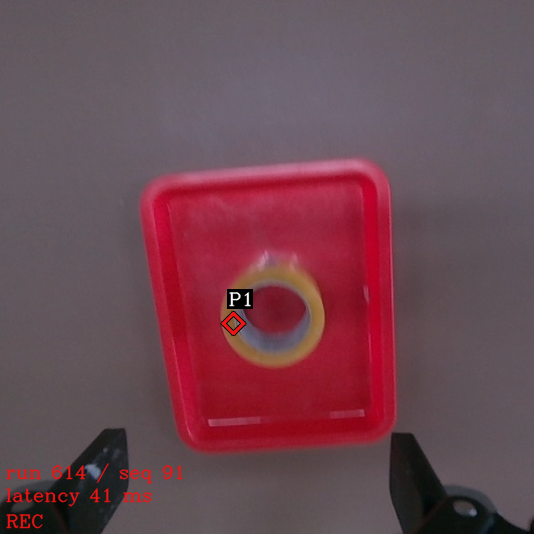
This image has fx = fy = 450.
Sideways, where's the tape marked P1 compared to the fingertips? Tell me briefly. Around 5.0 cm left.
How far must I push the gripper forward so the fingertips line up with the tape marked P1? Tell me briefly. The tape marked P1 is 32.3 cm ahead.
